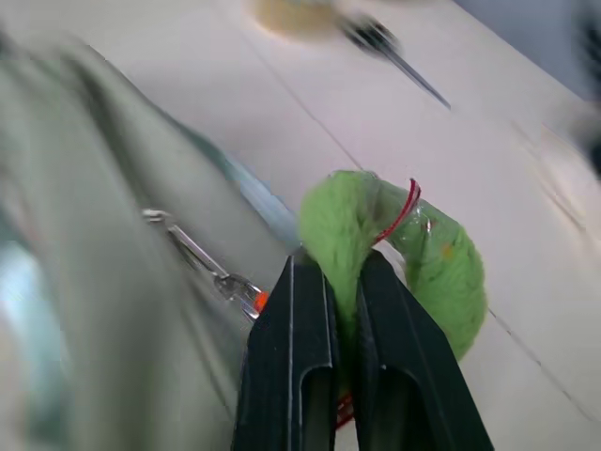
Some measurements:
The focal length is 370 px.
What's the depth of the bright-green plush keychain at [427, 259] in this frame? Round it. approx. 4 inches
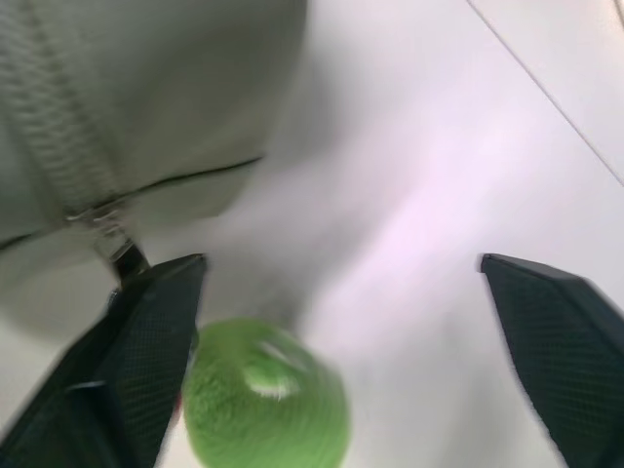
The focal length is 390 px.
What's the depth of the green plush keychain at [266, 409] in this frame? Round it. approx. 5 inches
